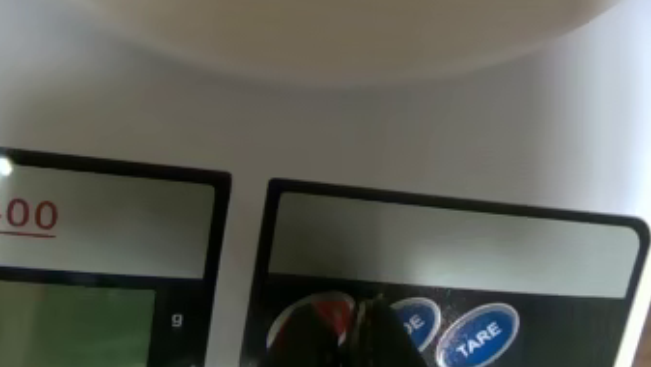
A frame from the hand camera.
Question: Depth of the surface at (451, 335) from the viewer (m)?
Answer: 0.106 meters

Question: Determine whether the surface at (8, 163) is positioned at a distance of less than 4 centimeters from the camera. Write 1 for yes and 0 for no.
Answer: 0

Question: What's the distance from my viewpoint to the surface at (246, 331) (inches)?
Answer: 3.9 inches

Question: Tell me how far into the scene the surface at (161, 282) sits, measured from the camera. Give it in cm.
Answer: 9.4 centimeters

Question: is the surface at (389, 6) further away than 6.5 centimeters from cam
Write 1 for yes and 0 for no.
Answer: 1

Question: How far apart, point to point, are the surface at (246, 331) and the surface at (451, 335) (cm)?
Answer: 3.4 centimeters

